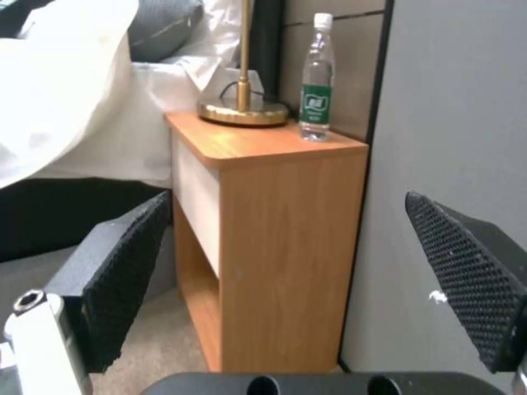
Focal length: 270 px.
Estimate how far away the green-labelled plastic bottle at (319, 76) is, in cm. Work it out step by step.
Physical size ≈ 5.7 cm
Opposite edges: (302, 75), (334, 77)
Apparent size = √((334 − 302)² + (77 − 75)²) = 32 px
Distance = focal length × physical size ÷ apparent size = 270 × 5.7 ÷ 32 = 48.1 cm
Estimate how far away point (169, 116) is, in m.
0.71
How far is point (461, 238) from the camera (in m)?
0.09
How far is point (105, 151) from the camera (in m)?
0.70
